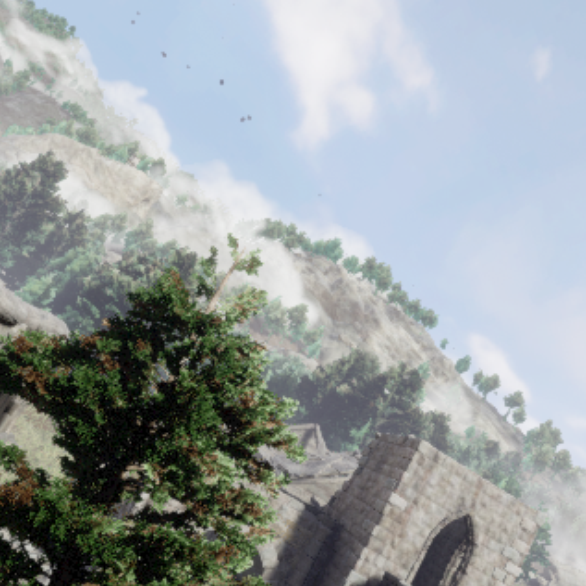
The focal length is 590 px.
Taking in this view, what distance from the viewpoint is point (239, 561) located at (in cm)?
701

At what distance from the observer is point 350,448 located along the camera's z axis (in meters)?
55.3

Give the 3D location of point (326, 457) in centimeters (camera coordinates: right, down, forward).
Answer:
(202, 977, 3344)

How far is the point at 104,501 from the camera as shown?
8.76m

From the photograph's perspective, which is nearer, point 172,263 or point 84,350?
point 84,350

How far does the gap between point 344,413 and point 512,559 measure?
37747 millimetres

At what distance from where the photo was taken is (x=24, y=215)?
61.0m

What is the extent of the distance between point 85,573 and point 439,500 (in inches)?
569

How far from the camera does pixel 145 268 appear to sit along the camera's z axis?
5020 centimetres

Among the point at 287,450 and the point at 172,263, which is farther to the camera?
the point at 172,263

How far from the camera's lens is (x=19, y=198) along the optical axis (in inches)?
2389

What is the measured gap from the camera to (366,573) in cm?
1914

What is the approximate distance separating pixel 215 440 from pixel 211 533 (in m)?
27.1

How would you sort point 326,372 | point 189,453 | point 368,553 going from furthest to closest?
point 326,372
point 368,553
point 189,453

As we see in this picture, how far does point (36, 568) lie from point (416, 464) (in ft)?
48.5

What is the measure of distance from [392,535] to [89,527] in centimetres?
1553

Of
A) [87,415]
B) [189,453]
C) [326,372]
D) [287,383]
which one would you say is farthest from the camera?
[287,383]

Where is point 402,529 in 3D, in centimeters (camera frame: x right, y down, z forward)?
(386, 839, 1964)

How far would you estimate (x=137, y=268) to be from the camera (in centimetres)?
4721

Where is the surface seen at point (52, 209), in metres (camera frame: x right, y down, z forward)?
(-22.83, -7.40, 60.58)

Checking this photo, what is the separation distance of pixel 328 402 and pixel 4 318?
2025 inches

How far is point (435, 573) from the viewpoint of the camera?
2418cm

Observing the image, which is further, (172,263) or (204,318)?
(172,263)
